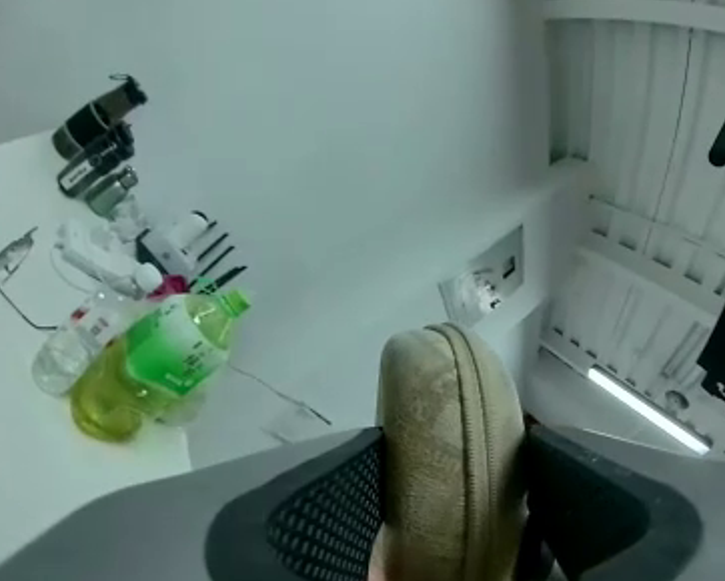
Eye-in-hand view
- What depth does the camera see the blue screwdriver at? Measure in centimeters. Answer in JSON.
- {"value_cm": null}
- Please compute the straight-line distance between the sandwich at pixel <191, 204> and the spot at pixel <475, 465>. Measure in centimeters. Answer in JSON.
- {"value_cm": null}
